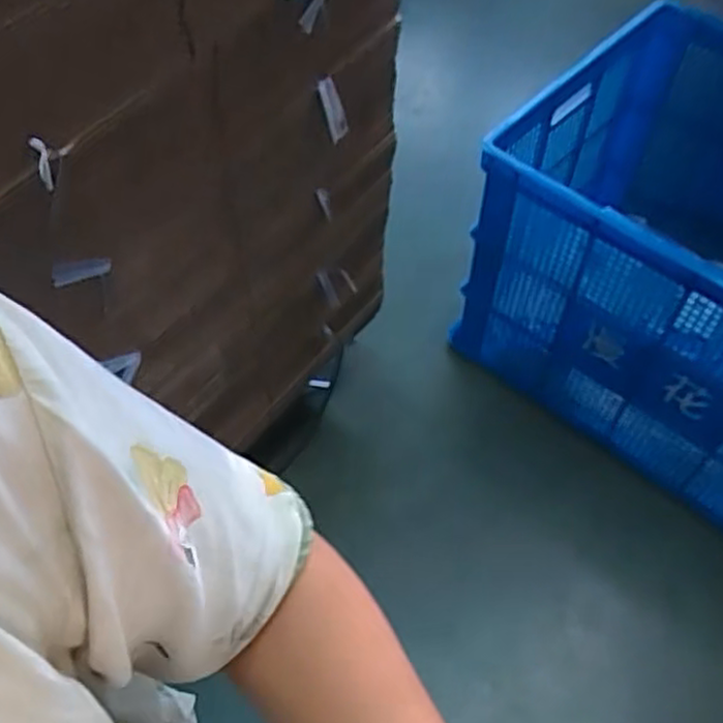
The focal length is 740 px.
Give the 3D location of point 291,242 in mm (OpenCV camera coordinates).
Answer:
(-103, -156, 1048)

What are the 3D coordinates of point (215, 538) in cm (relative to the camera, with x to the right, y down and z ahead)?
(-5.5, 6.7, 26.4)

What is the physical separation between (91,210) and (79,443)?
552 mm

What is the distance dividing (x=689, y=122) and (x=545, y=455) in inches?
28.93

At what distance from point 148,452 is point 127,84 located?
49.5cm

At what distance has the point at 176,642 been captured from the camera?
0.884 feet

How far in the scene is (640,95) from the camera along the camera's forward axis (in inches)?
61.87

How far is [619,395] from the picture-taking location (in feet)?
4.517

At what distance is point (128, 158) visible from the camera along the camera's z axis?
0.696 m

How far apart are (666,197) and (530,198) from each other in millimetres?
708

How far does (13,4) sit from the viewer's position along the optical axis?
20.21 inches

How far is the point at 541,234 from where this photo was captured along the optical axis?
1.272 meters

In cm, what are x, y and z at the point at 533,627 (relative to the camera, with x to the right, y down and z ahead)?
(29.2, 46.8, 125.7)

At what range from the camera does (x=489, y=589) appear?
1.301 metres

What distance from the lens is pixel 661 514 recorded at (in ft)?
4.540

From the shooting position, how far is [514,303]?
4.695 ft

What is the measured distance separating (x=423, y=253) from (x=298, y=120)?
0.810 meters
